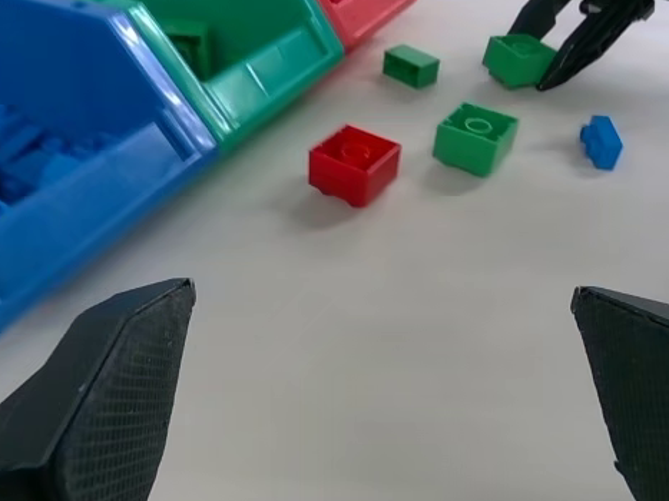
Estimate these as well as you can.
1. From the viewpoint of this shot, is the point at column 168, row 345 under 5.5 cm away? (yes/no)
no
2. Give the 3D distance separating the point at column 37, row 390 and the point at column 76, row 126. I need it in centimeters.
20.2 cm
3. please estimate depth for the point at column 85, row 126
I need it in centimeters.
23.6 cm
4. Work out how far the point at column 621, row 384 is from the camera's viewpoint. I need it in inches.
3.3 in
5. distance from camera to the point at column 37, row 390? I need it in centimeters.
6.4 cm
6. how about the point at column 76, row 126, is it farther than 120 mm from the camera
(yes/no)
yes
